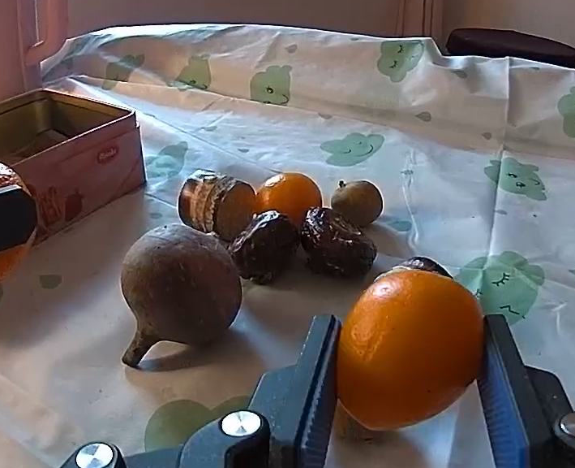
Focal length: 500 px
Need to know the nearer one: the spot at 128,114 or the spot at 282,435.

spot at 282,435

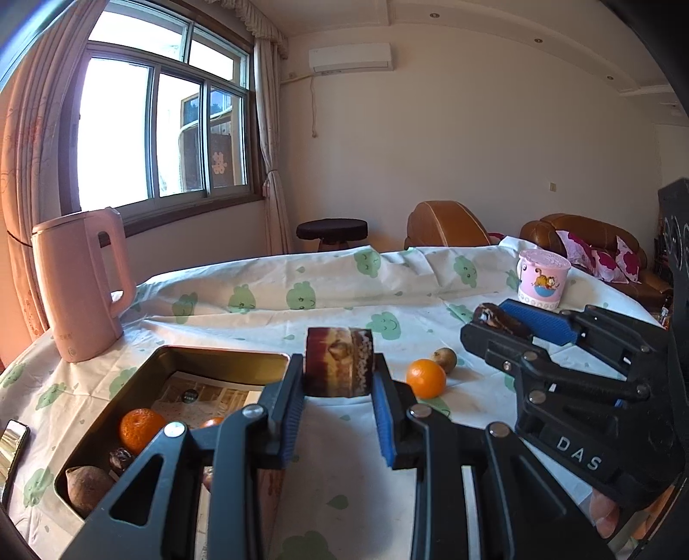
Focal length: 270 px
Need to know the nearer one: the spot at 199,203 or the spot at 364,73.

spot at 199,203

